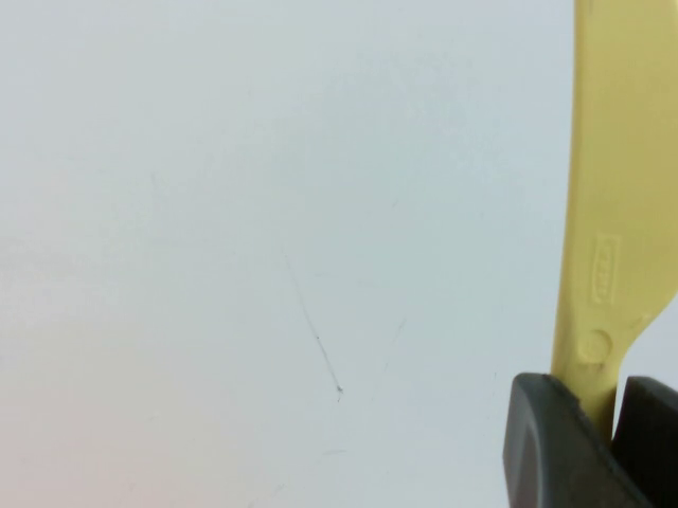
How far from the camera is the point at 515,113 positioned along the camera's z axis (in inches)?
15.99

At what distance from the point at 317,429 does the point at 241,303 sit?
0.12 meters

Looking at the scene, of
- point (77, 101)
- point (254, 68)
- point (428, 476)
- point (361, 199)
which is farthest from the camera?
point (428, 476)

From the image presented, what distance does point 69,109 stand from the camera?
0.27m

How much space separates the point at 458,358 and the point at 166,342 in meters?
0.21

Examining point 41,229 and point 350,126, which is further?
point 350,126

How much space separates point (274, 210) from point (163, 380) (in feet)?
0.35

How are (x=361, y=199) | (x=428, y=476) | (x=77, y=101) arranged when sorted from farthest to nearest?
(x=428, y=476) > (x=361, y=199) > (x=77, y=101)

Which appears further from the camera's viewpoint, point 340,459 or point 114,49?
point 340,459

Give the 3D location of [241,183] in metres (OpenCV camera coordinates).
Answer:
(-0.049, -0.042, 0.330)

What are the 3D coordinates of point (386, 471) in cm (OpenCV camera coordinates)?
(3.5, 14.4, 44.7)

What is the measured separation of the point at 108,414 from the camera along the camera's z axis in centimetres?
31.0

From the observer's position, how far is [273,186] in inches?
13.51

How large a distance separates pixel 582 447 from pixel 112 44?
0.864 ft

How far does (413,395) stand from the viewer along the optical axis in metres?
0.44

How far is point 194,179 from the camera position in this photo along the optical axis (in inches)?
12.31

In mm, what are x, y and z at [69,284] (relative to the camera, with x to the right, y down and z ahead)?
(-119, 9, 288)

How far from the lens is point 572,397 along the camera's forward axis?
0.328 feet

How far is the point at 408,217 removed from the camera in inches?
15.93

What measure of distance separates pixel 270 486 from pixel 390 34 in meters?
0.28

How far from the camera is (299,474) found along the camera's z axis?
0.41 metres

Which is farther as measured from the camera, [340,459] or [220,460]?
[340,459]

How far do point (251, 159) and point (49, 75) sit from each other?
10.1cm
